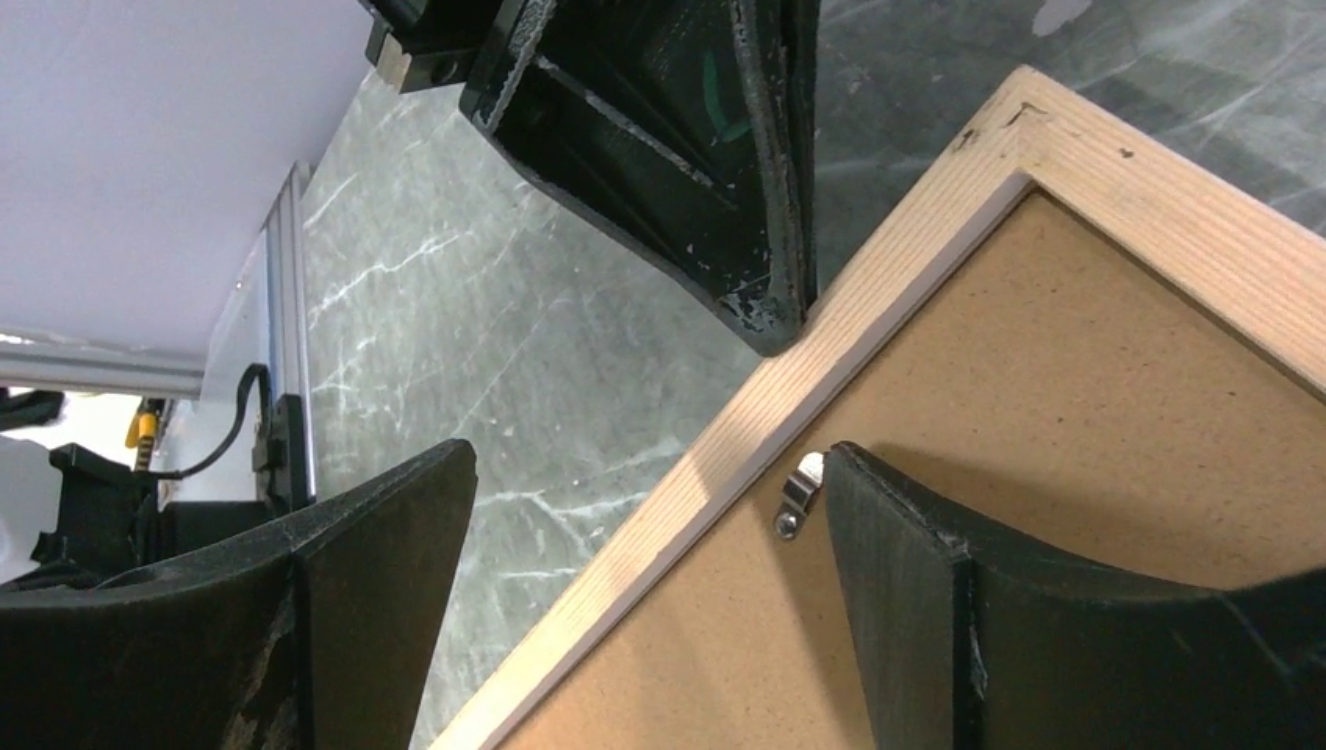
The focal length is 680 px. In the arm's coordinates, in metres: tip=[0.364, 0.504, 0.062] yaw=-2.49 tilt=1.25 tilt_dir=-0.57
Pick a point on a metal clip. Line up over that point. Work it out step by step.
Metal clip: at (802, 483)
Going straight down, the gripper lands at: (724, 464)
Error right in the picture ≈ 0.018 m
Error up in the picture ≈ -0.005 m
Picture right, in the arm's axes = (cos(yaw), sin(yaw)) = (cos(-2.49), sin(-2.49)) = (-0.795, -0.606)
Picture up, in the arm's axes = (-sin(yaw), cos(yaw)) = (0.606, -0.795)
Move = error right * picture right + error up * picture up = 0.018 * (-0.795, -0.606) + (-0.005) * (0.606, -0.795) = (-0.017, -0.007) m
New position = tip + move = (0.364, 0.504) + (-0.017, -0.007) = (0.347, 0.497) m
Distance to move = sqrt((-0.017)^2 + (-0.007)^2) = 0.018 m
Already lined up (within 0.02 m)? 0.018 < 0.02, so yes
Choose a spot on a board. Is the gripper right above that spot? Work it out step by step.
Board: at (1236, 261)
Going straight down, the gripper lands at: (724, 464)
Error right in the picture ≈ 0.102 m
Error up in the picture ≈ 0.024 m
Picture right, in the arm's axes = (cos(yaw), sin(yaw)) = (cos(-2.49), sin(-2.49)) = (-0.795, -0.606)
Picture up, in the arm's axes = (-sin(yaw), cos(yaw)) = (0.606, -0.795)
Move = error right * picture right + error up * picture up = 0.102 * (-0.795, -0.606) + 0.024 * (0.606, -0.795) = (-0.067, -0.081) m
New position = tip + move = (0.364, 0.504) + (-0.067, -0.081) = (0.297, 0.423) m
Distance to move = sqrt((-0.067)^2 + (-0.081)^2) = 0.105 m
Lined up (within 0.02 m)? 0.105 >= 0.02, so no
